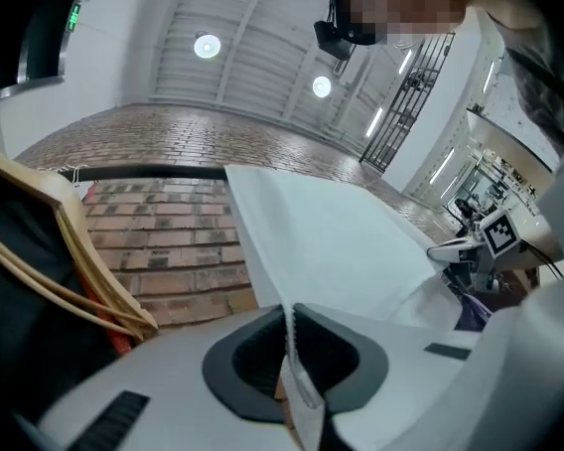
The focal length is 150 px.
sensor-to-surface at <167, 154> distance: 0.64 meters
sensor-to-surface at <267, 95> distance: 3.30 meters
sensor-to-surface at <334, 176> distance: 1.29 meters
